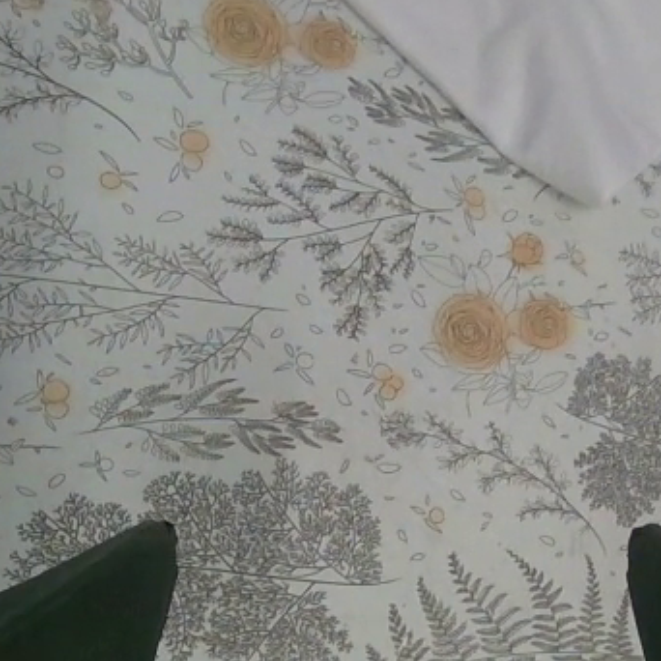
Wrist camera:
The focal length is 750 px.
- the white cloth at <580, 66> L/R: Right
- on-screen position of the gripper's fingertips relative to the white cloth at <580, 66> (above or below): Below
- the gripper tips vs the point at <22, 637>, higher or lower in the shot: Higher
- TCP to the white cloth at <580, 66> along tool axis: 32.2 centimeters
